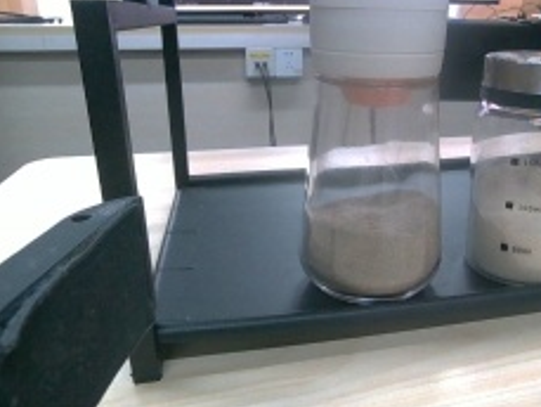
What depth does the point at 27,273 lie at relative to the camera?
73 millimetres

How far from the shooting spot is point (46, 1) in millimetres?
3421

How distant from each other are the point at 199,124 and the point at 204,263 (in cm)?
139.0

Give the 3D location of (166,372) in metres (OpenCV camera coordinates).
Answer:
(-0.045, 0.074, 0.238)

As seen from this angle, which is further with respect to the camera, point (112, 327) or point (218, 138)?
point (218, 138)

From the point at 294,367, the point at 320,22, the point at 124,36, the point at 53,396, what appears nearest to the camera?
the point at 53,396

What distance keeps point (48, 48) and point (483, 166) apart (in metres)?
1.52

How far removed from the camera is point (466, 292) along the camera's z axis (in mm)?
259

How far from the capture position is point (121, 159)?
19.8 cm

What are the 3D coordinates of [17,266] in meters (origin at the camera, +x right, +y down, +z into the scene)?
(-0.034, 0.008, 0.075)

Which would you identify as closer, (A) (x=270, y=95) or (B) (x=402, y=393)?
(B) (x=402, y=393)

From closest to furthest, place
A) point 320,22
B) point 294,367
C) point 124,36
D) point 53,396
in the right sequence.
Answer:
point 53,396, point 320,22, point 294,367, point 124,36

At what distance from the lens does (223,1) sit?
1.89m

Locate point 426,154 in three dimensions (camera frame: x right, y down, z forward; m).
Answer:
(0.073, -0.023, 0.232)

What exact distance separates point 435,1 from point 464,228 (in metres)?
0.18

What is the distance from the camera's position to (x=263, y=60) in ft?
5.31

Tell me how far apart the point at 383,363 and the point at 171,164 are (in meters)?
0.38

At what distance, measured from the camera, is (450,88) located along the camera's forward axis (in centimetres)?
110.7

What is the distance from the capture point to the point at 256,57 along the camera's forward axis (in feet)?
5.30

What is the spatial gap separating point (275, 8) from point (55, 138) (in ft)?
2.72

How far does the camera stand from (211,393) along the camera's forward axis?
0.22 meters

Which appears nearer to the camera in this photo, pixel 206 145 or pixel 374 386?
pixel 374 386

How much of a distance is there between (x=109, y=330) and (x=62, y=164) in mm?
522
